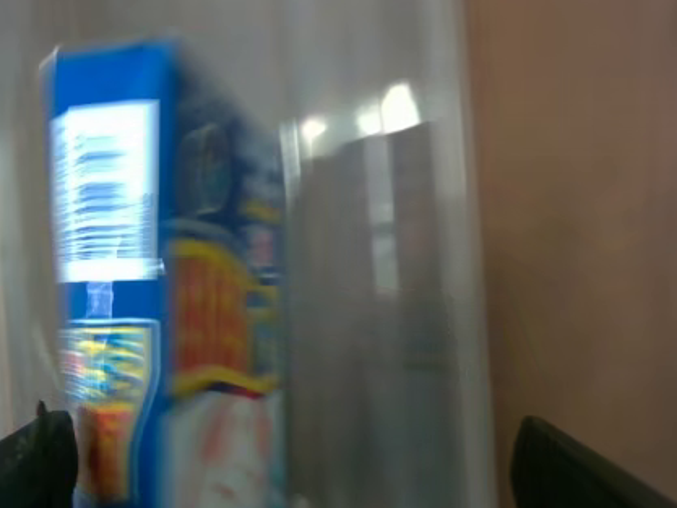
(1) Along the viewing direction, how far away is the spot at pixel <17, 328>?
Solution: It's about 17.8 centimetres away.
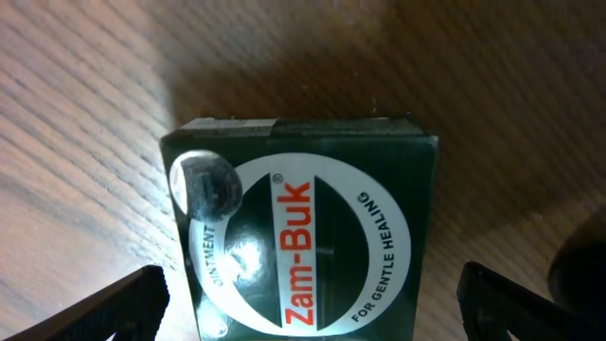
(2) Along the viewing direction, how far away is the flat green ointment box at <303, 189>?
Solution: It's about 6.9 centimetres away.
